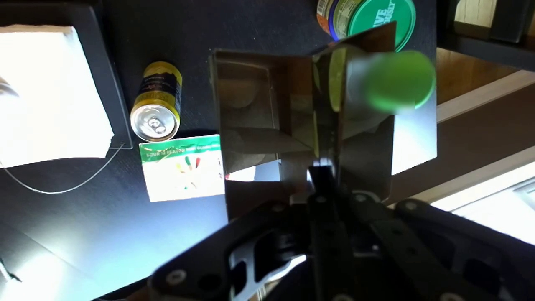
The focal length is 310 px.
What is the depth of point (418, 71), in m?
0.12
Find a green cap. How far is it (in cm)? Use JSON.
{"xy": [378, 11], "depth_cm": 37.1}
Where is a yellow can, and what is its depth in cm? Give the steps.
Position in the image: (155, 115)
Endpoints: (135, 99), (181, 103)
Span in pixels = sqrt((181 - 135)**2 + (103 - 99)**2) = 46 px
Actual span ~ 5.5 cm
Depth = focal length * actual span / span in pixels = 310 * 5.5 / 46 = 37.1 cm
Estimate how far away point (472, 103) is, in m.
1.59
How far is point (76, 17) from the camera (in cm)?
38.2
